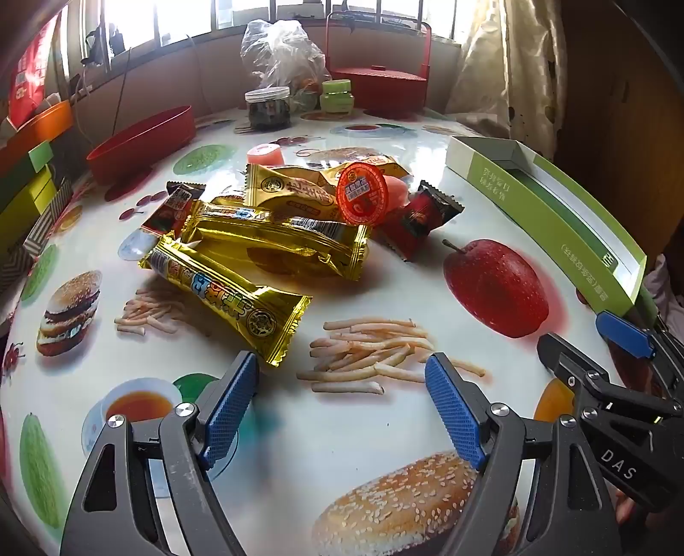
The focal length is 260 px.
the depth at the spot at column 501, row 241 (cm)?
Around 18 centimeters.
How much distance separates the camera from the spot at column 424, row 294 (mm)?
Maybe 149 millimeters.
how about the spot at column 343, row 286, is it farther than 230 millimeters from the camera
no
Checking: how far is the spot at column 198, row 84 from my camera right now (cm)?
It's roughly 41 centimeters from the lens.
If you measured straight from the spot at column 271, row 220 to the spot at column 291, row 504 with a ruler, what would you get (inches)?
Close to 6 inches.
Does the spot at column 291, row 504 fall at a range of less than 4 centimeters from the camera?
no
